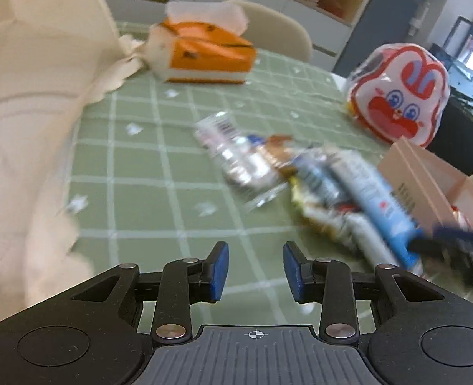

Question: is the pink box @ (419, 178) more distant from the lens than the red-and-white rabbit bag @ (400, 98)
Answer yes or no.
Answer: no

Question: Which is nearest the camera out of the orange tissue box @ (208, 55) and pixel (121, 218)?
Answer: pixel (121, 218)

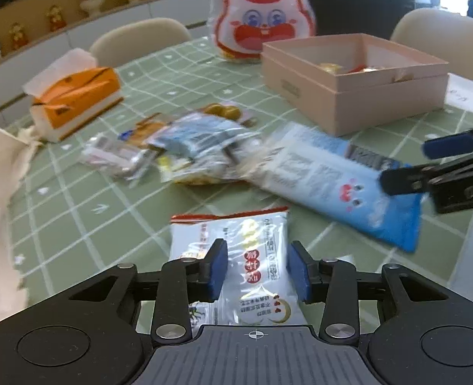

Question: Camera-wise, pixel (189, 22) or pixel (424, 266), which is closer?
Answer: pixel (424, 266)

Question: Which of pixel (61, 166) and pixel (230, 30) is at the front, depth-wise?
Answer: pixel (61, 166)

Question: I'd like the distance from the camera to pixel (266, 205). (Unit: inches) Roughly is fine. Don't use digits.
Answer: nine inches

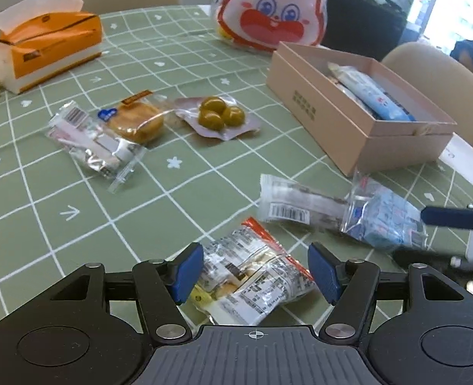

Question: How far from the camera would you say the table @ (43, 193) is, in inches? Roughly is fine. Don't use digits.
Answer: eight inches

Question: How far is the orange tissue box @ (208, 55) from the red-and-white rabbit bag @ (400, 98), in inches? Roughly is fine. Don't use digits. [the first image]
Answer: fourteen inches

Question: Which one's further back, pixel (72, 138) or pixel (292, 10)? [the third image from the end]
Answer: pixel (292, 10)

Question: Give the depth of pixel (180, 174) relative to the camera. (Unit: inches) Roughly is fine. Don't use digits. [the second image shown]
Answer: ten inches

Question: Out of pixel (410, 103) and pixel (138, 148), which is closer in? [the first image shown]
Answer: pixel (138, 148)

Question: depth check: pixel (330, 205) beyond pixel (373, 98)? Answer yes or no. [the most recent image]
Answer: no

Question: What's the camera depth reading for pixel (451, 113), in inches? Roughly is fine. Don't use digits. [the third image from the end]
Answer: sixty-six inches

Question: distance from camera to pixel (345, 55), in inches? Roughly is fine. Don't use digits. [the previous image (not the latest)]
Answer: seventeen inches

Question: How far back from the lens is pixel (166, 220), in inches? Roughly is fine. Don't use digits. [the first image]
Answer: eight inches

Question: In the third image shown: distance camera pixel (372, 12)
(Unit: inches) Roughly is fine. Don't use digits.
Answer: sixty-three inches

